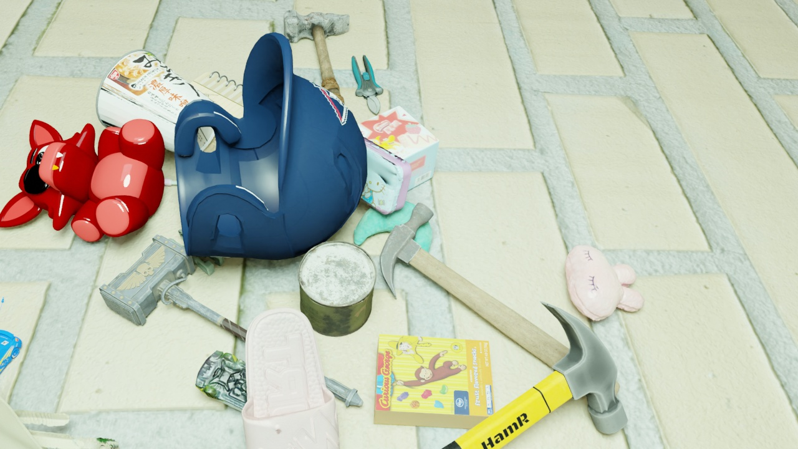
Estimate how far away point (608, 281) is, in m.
0.714
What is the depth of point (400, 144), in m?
0.792
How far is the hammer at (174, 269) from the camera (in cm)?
65.7
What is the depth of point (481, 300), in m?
0.689
